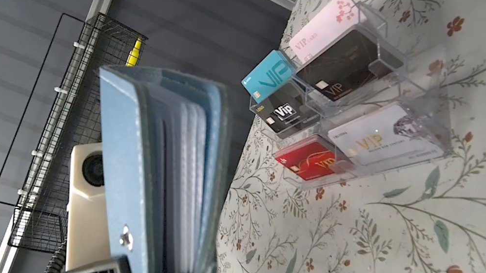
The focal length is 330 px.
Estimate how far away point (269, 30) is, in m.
0.747
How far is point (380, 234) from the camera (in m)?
0.301
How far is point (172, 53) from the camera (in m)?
0.706
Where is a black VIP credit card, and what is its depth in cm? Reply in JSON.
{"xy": [282, 109], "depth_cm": 40.0}
